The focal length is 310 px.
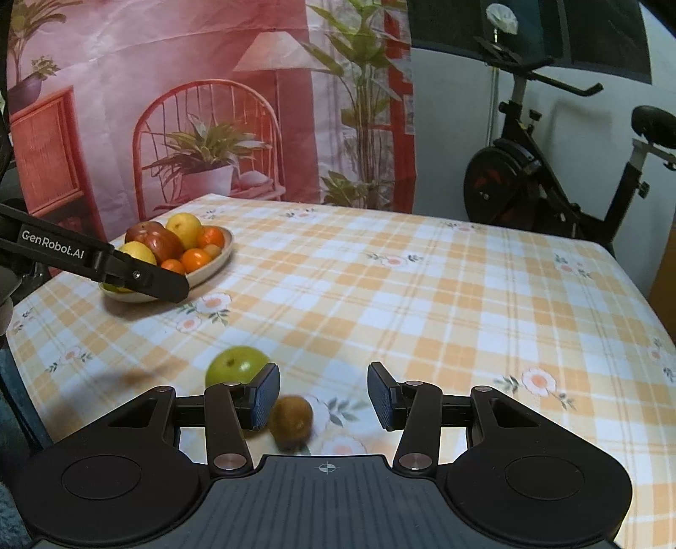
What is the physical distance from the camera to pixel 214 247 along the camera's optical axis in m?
0.384

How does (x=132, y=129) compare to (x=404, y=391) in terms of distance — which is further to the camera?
(x=132, y=129)

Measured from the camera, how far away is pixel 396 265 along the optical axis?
36.2 cm

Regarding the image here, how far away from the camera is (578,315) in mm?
248

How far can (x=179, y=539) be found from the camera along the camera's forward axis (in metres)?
0.034

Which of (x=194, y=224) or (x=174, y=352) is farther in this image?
(x=194, y=224)

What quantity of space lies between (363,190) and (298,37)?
552 millimetres

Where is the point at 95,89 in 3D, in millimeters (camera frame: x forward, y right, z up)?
(497, -568, 511)

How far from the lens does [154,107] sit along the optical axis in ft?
1.992

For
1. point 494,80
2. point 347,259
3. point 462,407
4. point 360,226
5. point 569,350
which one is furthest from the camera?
point 494,80

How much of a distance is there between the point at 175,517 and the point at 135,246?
340 mm

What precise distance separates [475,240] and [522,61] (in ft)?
4.012

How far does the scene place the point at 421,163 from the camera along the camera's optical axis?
146.5cm

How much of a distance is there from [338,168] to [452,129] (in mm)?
854

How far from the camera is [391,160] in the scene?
3.299 feet

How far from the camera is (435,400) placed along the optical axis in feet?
0.285

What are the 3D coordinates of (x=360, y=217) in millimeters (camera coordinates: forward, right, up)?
(515, 61, 131)

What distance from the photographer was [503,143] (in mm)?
1062

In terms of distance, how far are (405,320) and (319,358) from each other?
86mm

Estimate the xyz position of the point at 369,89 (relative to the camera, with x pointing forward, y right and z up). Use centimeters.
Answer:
(84.6, 14.6, 65.9)

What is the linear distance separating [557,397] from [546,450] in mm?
184

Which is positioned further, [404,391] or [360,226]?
[360,226]

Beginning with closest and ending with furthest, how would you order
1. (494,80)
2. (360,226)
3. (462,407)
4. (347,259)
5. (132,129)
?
(462,407) < (347,259) < (360,226) < (132,129) < (494,80)
